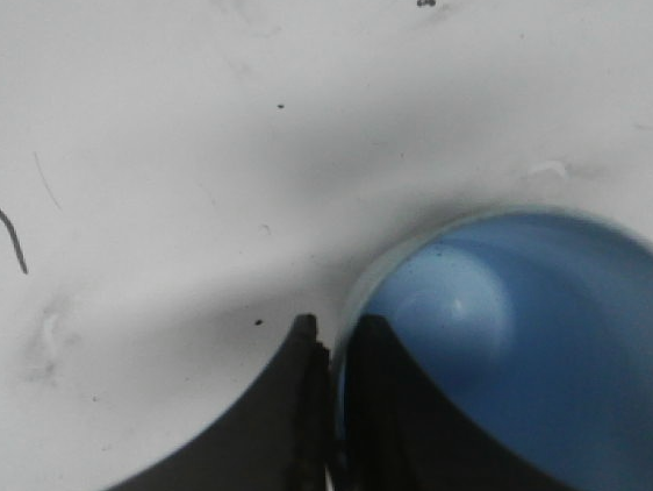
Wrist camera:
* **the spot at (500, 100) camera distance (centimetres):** 17.9
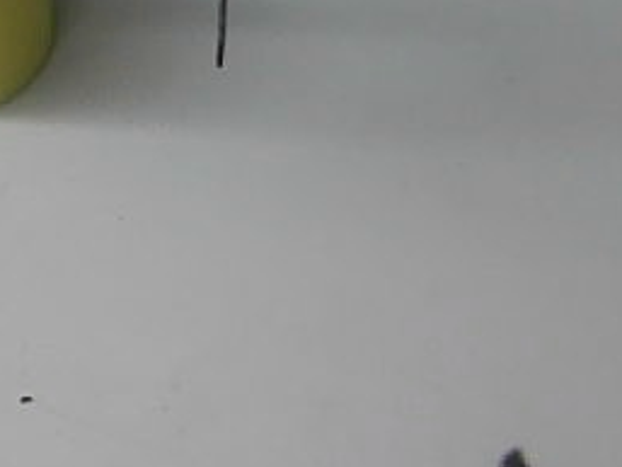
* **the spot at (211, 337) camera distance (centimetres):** 34.2
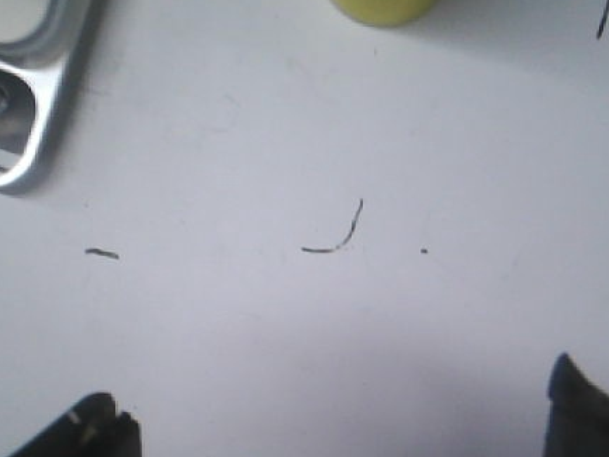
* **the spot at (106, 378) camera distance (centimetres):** 31.3
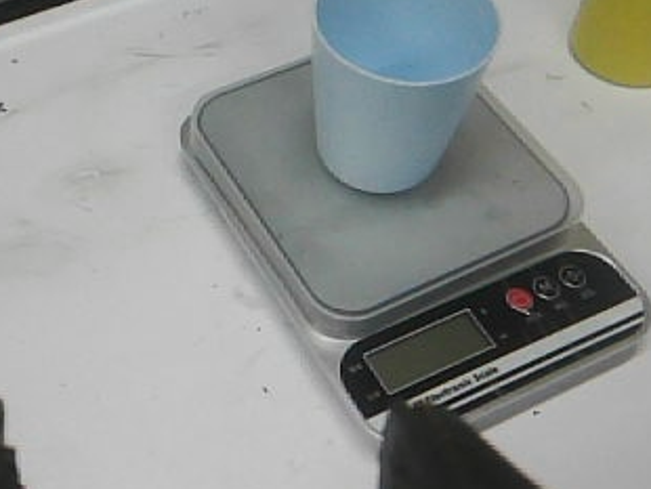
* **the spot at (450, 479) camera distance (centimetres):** 10.1
